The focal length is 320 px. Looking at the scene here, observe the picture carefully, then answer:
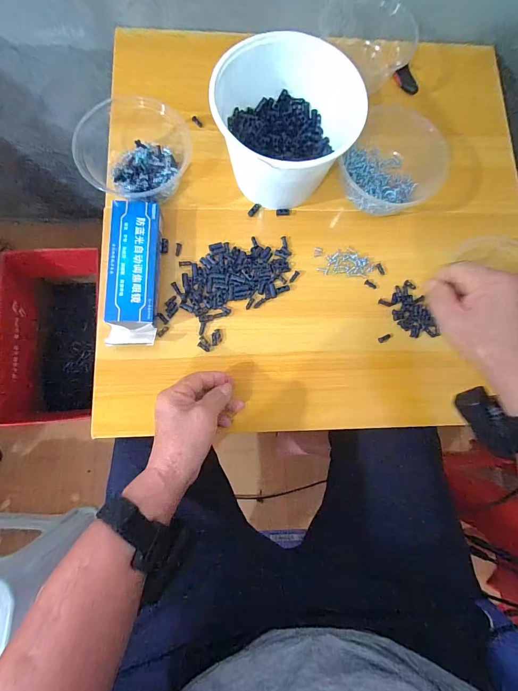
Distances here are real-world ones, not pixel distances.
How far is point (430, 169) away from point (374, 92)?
0.551ft

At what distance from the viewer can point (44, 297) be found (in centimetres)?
81.8

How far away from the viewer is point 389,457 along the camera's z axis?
1.431 feet

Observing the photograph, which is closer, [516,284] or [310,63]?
[516,284]

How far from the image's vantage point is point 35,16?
1.573 ft

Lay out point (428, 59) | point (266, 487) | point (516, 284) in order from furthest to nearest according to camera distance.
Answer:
point (266, 487) > point (428, 59) > point (516, 284)

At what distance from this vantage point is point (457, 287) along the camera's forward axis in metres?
0.306

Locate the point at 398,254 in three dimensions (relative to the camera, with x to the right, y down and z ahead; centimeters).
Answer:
(19.0, -12.4, 44.2)

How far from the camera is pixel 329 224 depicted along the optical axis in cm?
44.6

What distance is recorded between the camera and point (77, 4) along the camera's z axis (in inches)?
18.04

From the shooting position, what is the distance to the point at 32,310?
2.611 ft

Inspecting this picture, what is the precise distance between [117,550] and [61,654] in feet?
0.207

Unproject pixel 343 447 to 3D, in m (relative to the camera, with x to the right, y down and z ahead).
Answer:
(0.121, 0.146, 0.462)

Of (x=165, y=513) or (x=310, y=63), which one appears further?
(x=310, y=63)

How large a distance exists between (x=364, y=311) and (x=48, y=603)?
16.52 inches

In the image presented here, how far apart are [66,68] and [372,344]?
67.4 cm

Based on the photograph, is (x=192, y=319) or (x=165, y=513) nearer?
(x=165, y=513)

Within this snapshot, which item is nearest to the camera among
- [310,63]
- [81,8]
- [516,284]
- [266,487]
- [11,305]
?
[516,284]

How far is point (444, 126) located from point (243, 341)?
1.425 ft

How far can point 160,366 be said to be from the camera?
40.6 cm

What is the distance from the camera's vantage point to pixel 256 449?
2.827 ft

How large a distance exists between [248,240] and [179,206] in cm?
10.6

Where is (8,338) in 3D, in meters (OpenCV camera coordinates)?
(-0.553, -0.015, 0.712)
